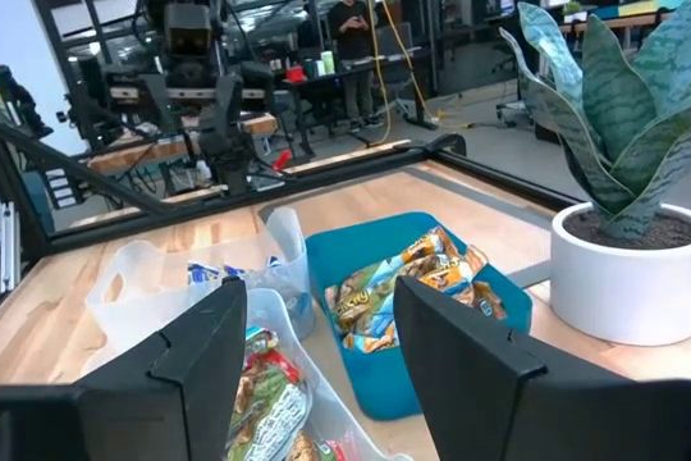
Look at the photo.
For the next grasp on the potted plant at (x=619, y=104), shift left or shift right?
right
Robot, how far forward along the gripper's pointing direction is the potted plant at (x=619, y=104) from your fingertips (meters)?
0.180
